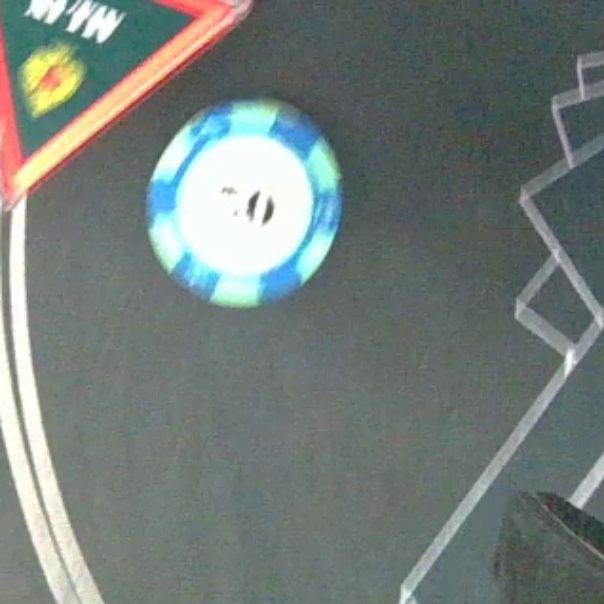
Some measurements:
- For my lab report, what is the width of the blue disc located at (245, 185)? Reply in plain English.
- To fit around the blue disc located at (245, 185), the fingers should spread 4.1 centimetres.
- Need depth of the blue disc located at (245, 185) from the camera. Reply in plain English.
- The blue disc located at (245, 185) has a depth from the camera of 15.5 centimetres.
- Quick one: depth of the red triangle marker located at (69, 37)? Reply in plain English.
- The red triangle marker located at (69, 37) lies at roughly 15.9 centimetres from the camera.
